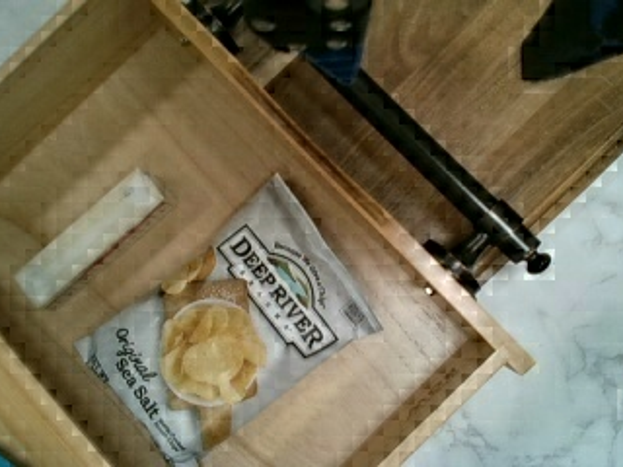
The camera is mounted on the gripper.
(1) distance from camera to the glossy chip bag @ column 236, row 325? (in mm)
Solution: around 398 mm
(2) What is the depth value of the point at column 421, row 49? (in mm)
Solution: around 457 mm
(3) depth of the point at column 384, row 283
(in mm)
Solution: around 432 mm
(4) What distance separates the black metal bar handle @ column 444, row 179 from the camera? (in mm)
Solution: around 377 mm
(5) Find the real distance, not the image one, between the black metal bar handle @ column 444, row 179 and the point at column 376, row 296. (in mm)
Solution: around 103 mm
